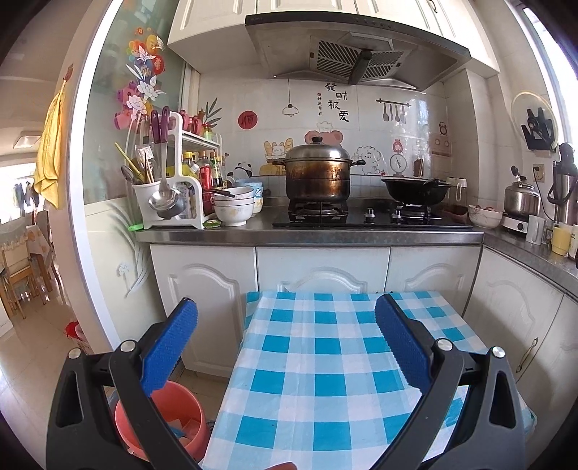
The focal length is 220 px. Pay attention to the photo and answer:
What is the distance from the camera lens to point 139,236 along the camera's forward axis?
656mm

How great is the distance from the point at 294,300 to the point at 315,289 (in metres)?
0.08

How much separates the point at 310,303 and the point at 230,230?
1.011ft

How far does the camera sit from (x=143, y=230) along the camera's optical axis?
65.4cm

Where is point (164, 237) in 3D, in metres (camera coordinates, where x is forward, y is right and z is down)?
(0.650, -0.398, 0.006)

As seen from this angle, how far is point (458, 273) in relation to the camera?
61.3 centimetres

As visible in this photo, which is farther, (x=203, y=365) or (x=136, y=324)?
(x=203, y=365)

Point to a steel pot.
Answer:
(318,174)

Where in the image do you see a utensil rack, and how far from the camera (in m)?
[145, 195], 0.554 m

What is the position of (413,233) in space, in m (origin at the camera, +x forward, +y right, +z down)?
(0.571, 0.375, -0.007)

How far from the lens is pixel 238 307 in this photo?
2.325 ft

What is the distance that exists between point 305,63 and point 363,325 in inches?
43.87

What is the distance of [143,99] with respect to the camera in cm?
61.9

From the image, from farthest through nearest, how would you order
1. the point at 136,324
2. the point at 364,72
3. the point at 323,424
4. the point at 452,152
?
the point at 452,152
the point at 364,72
the point at 136,324
the point at 323,424

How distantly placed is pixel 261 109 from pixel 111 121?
746mm

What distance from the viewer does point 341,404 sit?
281mm

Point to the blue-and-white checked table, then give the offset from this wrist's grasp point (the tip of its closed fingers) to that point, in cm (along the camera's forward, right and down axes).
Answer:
[318,376], offset (21.7, 6.1, 22.6)

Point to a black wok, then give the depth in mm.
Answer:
(415,190), 712 mm

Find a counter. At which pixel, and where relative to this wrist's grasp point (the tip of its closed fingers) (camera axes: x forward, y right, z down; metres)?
[311,235], offset (0.470, 0.070, -0.036)

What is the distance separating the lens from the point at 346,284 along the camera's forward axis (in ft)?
2.15

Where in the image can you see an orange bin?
[170,416]

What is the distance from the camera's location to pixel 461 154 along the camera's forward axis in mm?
856

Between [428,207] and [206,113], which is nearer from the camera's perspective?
[428,207]
